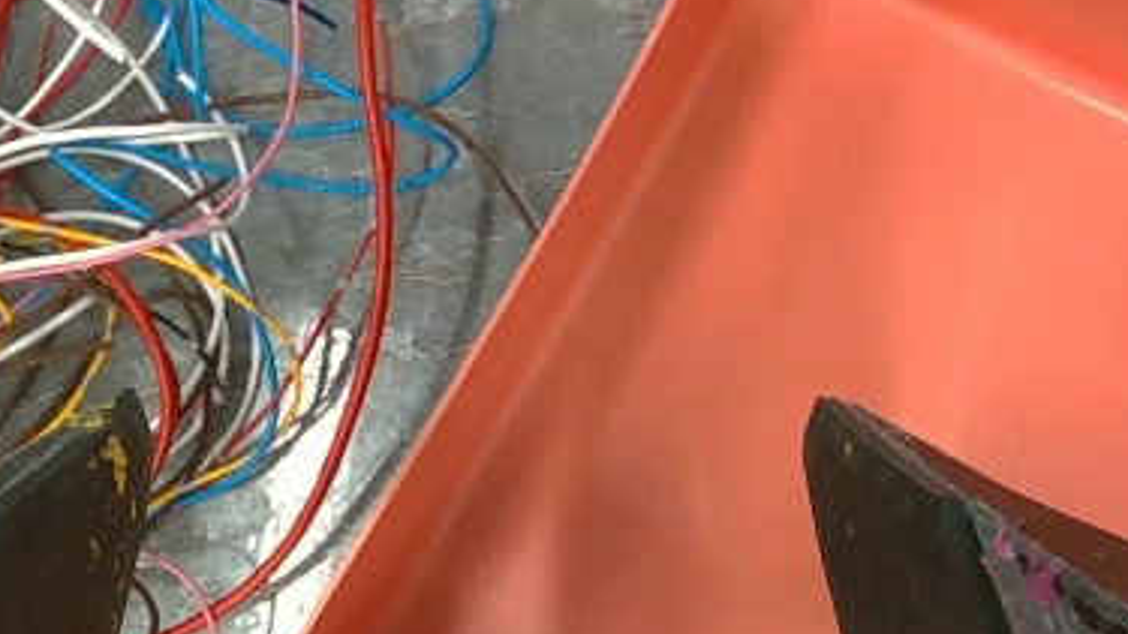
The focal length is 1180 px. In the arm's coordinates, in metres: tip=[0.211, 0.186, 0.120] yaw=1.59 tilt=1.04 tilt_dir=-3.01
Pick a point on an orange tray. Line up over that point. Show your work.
Orange tray: at (955, 160)
Spot straight below the gripper: (579, 444)
Gap right in the image ≈ 0.081 m
Gap up in the image ≈ 0.057 m
Image right, in the arm's axes = (cos(yaw), sin(yaw)) = (cos(1.59), sin(1.59)) = (-0.019, 1.000)
Image up, in the arm's axes = (-sin(yaw), cos(yaw)) = (-1.000, -0.019)
Move = gap right × image right + gap up × image up = 0.081 × (-0.019, 1.000) + 0.057 × (-1.000, -0.019) = (-0.059, 0.080) m
Target = tip + move = (0.211, 0.186) + (-0.059, 0.080) = (0.152, 0.266) m
Length of the move = √((-0.059)² + 0.080²) = 0.099 m
Lined up before the move (within 0.02 m)? 0.099 ≥ 0.02, so no
